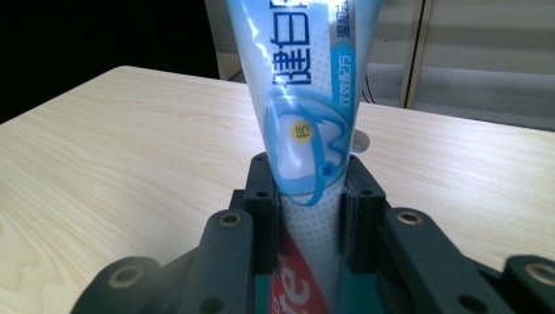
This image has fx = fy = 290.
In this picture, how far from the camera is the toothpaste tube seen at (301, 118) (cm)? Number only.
7.6

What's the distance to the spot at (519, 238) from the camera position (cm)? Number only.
20.6

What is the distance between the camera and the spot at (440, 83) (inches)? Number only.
48.6

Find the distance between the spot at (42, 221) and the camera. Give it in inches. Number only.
11.5

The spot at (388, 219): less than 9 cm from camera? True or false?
True

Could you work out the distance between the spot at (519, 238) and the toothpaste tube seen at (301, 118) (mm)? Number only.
225

